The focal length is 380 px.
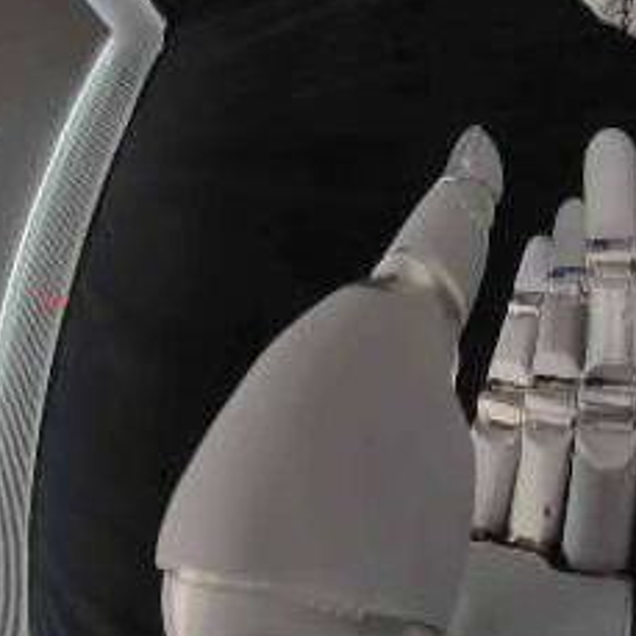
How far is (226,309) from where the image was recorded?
33.42 inches

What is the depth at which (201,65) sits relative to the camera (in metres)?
1.294

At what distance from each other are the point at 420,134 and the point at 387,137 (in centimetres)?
7.6

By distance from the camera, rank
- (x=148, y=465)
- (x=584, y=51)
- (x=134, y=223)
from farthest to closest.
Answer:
(x=134, y=223), (x=148, y=465), (x=584, y=51)

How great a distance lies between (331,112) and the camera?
0.880m

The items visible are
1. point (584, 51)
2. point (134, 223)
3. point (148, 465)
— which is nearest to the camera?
point (584, 51)

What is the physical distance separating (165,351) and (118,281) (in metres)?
0.334

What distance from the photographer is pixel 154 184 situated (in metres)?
1.161

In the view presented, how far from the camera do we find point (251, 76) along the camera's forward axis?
110.2cm

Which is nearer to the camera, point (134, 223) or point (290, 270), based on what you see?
point (290, 270)

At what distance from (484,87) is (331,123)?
36.0cm

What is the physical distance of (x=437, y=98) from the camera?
29.17 inches

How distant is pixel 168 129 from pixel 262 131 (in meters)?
0.477

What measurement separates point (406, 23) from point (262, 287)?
2.147 feet

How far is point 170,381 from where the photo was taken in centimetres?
87.5

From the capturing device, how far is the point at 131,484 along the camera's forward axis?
861 millimetres

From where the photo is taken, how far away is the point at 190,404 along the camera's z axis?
83.0 cm

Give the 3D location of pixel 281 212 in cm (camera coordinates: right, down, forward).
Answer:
(-8.5, -18.8, 85.3)

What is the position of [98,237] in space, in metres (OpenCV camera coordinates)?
(-0.784, -0.217, 1.248)

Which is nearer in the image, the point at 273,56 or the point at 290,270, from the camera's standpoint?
the point at 290,270

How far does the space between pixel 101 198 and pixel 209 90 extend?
52.5 cm

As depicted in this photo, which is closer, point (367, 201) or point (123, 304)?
point (367, 201)

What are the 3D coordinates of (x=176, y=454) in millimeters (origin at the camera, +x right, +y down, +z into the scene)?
(-324, 234, 814)
